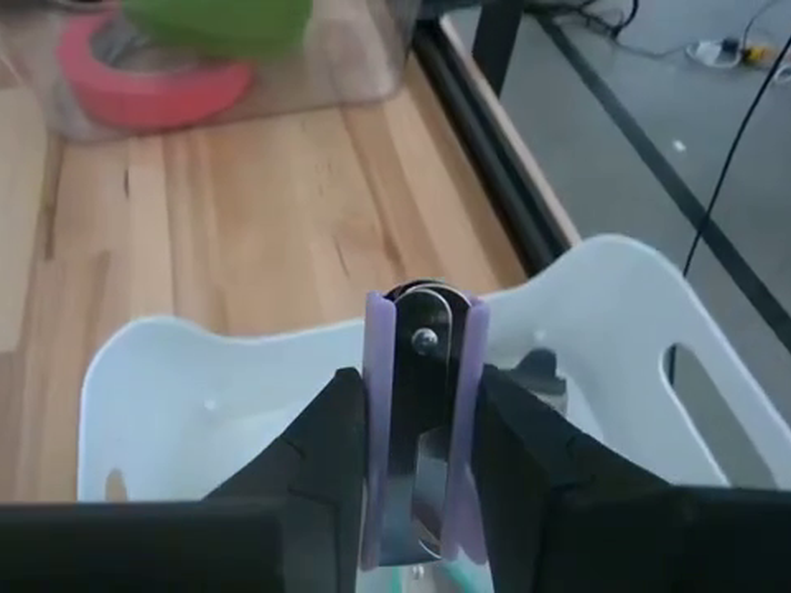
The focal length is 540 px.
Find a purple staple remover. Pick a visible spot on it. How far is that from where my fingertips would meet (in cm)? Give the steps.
Where the fingertips would meet: pixel (413, 391), depth ≈ 10.9 cm
Purple staple remover: pixel (425, 320), depth ≈ 9.5 cm
Ahead = object depth - fingertip depth = 9.5 - 10.9 = -1.4 cm
Right of the fingertips ≈ 0.1 cm
Down from the fingertips ≈ -1.5 cm
Distance = √(ahead² + right² + down²) = √((-1.4)² + 0.1² + (-1.5)²) = 2.1 cm
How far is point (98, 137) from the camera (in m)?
0.329
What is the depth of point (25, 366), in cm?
24.3
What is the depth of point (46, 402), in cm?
23.4
